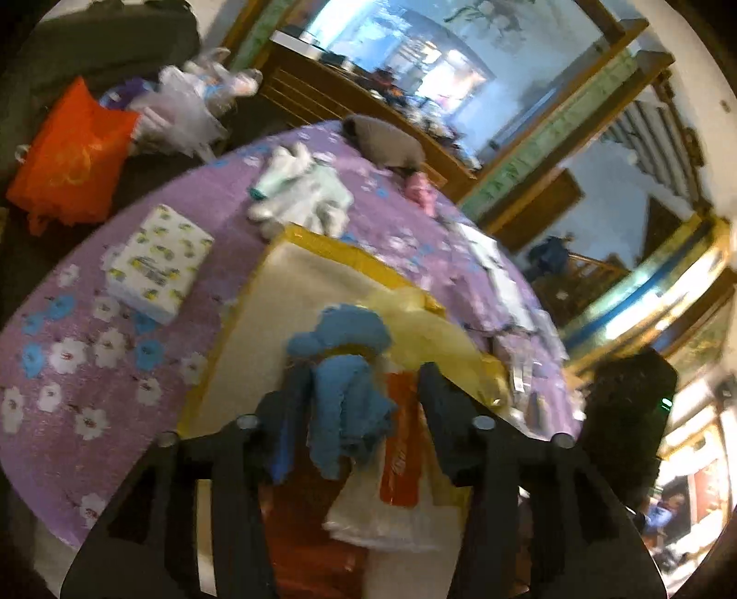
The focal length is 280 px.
i need the depth for the spot at pixel (x=553, y=218) 3.95 m
Need depth of the spot at pixel (x=290, y=108) from the camera. 1.03 m
Please tell me the depth of the spot at pixel (x=286, y=213) as seen from the camera. 0.26 m
Camera-to-spot at pixel (x=569, y=294) range? 2.99 m
Need the camera-distance difference: the spot at pixel (x=505, y=193) minus the spot at pixel (x=261, y=242). 1.07 m
